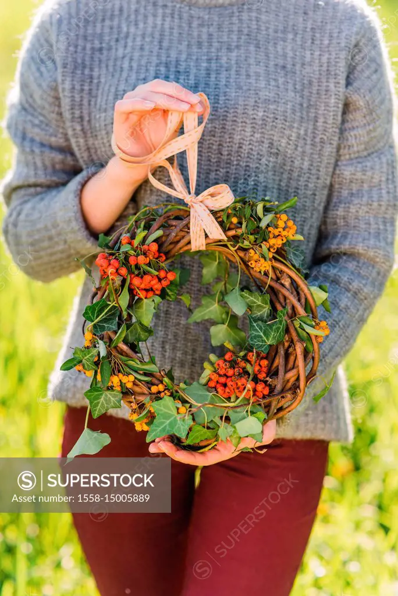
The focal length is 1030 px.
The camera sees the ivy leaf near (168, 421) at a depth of 117 cm.
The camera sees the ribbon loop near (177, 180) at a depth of 123 cm.
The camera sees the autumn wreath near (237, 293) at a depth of 121 cm.
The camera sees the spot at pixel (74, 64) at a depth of 137 cm.
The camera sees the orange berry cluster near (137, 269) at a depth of 118 cm.
